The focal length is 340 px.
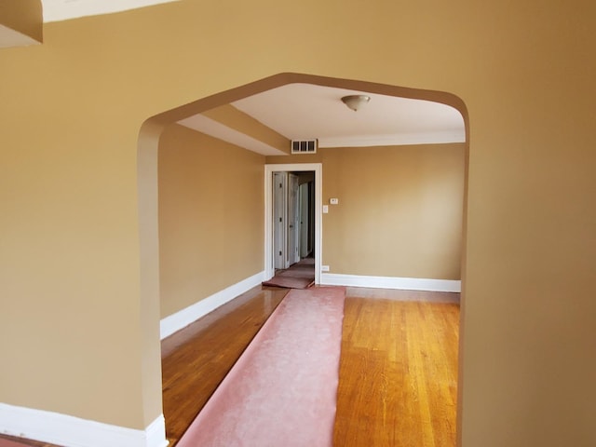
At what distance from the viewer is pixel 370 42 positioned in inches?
55.1

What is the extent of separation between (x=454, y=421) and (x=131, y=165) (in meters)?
2.47

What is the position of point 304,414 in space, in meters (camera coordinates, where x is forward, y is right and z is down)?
(2.21, 0.05, 1.26)

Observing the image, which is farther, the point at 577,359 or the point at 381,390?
the point at 381,390

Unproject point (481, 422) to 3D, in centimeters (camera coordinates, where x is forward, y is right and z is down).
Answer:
(135, 74, 80)

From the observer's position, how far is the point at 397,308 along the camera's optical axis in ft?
14.8

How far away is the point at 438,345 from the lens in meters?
3.39

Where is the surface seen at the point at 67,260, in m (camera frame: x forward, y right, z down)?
(1.84, -1.26, 0.20)

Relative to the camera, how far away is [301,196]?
852cm

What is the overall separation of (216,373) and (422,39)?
2.69m

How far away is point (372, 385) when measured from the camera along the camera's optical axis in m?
2.60

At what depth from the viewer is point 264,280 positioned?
19.5 ft

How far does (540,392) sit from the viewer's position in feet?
4.23

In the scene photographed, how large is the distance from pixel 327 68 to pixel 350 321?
319cm

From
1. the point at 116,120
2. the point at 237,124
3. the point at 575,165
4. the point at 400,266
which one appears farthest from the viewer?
the point at 400,266

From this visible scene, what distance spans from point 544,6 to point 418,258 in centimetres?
450

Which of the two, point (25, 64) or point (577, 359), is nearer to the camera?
point (577, 359)

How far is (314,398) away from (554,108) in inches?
86.5

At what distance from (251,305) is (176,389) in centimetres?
208

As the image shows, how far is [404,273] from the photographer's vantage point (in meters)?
5.47

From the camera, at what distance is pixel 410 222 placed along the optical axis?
539 centimetres

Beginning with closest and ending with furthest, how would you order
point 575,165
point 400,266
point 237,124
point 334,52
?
point 575,165 < point 334,52 < point 237,124 < point 400,266

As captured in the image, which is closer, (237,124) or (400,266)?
(237,124)
